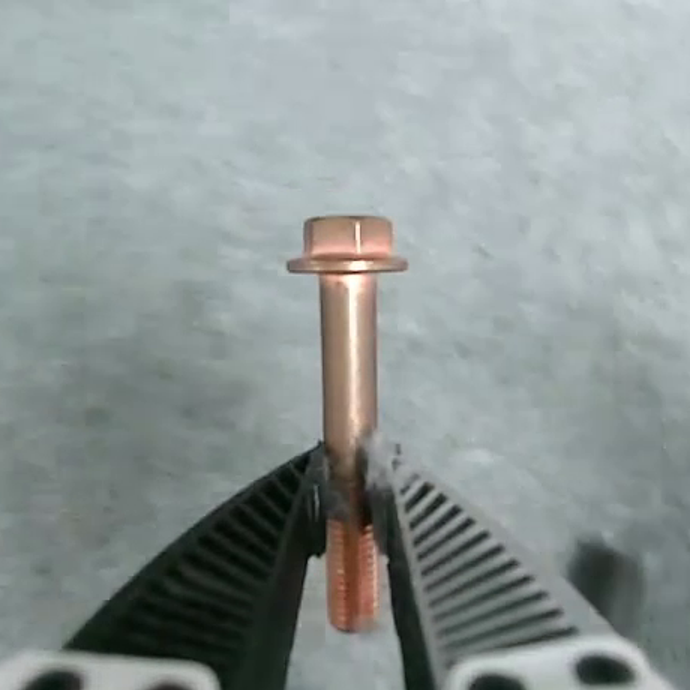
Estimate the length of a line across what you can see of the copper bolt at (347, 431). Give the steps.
Physical size ≈ 8.1 cm
Edge pixels: (347, 216), (347, 630)
Size in pixels = 630 - 216 = 414 px
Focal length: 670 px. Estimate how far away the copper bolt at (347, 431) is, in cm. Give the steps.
Distance from the camera = focal length × physical size / size in pixels = 670 × 8.1 / 414 = 13.1 cm
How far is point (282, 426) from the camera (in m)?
0.291
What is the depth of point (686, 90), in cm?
36.2
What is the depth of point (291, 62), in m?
0.394
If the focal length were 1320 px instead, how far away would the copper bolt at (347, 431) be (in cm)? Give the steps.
Distance from the camera = focal length × physical size / size in pixels = 1320 × 8.1 / 414 = 25.8 cm
